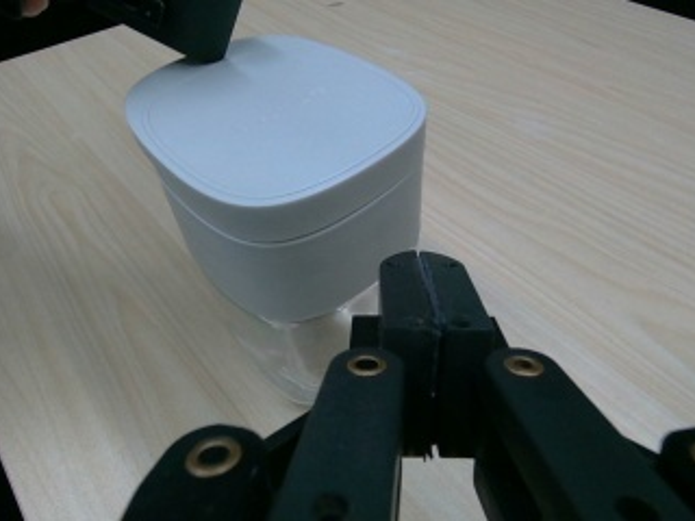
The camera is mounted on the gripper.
**Question:** For this photo, is the surface at 44,85 or the surface at 329,289 closer to the camera?
**Answer:** The surface at 329,289.

**Question:** Say the depth of the surface at 259,202. (Unit: meters) No need to be exact.
**Answer:** 0.11 m.

**Question:** The surface at 177,344 or the surface at 261,200: which one is farther away from the camera?
**Answer:** The surface at 177,344.

**Question:** Estimate, in the real 3D scene, the distance from the surface at 329,289 to the surface at 77,380. (Unit: meters) No need to be exact.
**Answer:** 0.14 m.

